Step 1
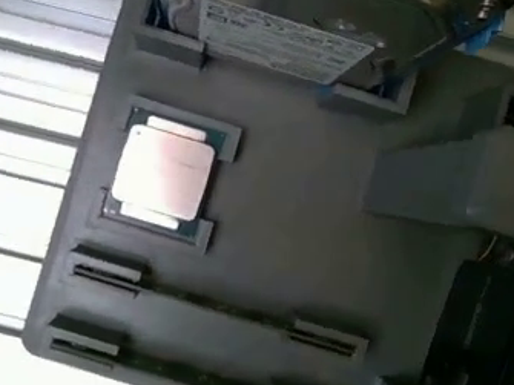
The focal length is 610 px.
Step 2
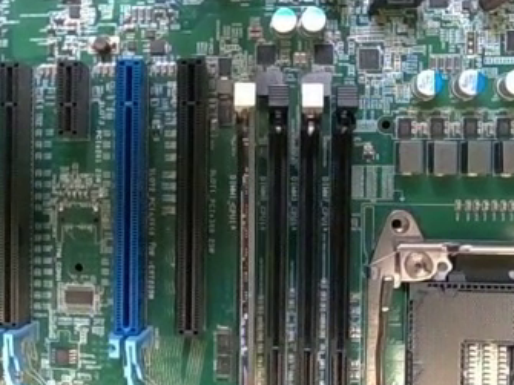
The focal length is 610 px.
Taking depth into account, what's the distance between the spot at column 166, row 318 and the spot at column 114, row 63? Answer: 89 mm.
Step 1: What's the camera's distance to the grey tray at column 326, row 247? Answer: 306 mm.
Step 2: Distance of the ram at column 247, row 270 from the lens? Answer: 198 mm.
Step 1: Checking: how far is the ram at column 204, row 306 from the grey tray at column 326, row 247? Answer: 67 mm.
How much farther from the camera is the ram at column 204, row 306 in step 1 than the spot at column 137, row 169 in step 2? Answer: 94 mm.
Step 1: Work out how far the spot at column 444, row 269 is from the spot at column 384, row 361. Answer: 55 mm.
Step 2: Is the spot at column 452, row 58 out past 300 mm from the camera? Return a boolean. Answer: False
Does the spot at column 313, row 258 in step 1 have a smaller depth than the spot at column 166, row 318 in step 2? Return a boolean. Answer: False
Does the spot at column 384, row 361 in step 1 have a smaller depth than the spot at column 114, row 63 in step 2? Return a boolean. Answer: False
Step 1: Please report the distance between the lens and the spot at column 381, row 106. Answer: 269 mm.
